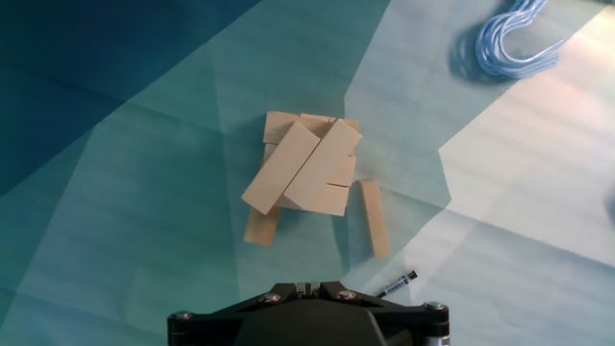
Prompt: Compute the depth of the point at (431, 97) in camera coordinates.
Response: 43 cm.

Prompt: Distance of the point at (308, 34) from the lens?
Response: 41 cm.

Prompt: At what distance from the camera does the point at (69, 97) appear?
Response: 41 cm.

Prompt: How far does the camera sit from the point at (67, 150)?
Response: 42 cm.

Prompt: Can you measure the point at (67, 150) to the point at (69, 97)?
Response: 5 cm.

